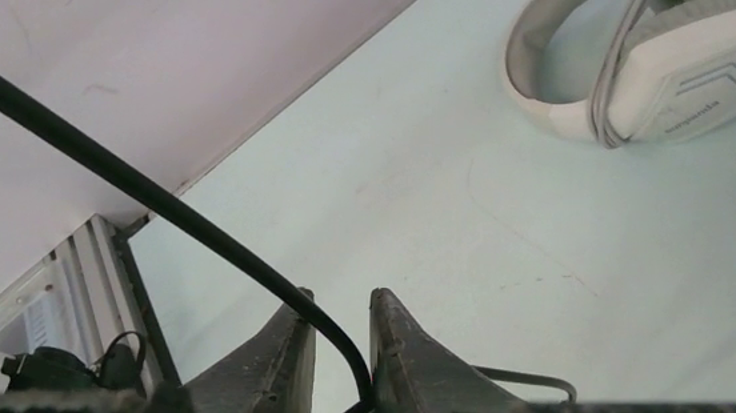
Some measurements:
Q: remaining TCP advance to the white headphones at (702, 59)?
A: The fingertips would draw level with the white headphones at (702, 59) after a forward move of 22.7 cm.
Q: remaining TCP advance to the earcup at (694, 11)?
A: The fingertips would draw level with the earcup at (694, 11) after a forward move of 25.6 cm.
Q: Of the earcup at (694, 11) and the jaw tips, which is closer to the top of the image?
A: The earcup at (694, 11) is closer to the top edge than the jaw tips.
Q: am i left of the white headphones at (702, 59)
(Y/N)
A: Y
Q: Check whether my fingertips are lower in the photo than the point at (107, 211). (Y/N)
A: Y.
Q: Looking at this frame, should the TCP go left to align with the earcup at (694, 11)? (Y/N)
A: N
